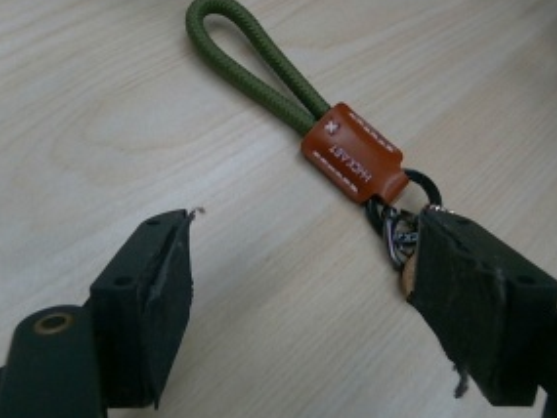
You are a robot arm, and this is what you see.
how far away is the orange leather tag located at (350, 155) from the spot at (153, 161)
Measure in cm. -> ~6.9 centimetres
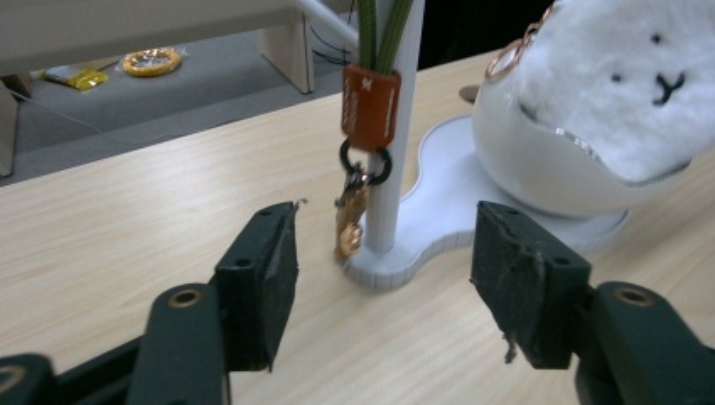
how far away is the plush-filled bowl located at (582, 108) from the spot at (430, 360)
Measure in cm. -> ~16.5 centimetres
